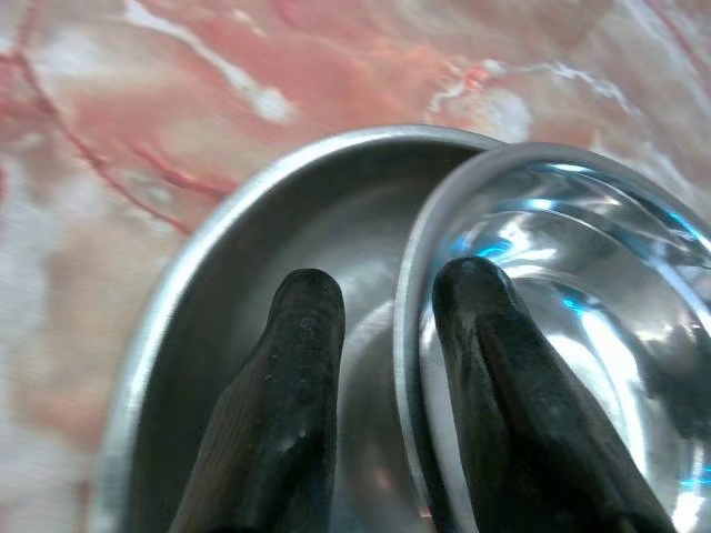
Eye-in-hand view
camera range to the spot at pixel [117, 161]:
14.1 centimetres
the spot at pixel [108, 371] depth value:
11.4 centimetres
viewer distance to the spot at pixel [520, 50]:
26.7 centimetres
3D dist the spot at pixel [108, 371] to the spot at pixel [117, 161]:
6.7 centimetres
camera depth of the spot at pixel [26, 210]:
12.5 centimetres
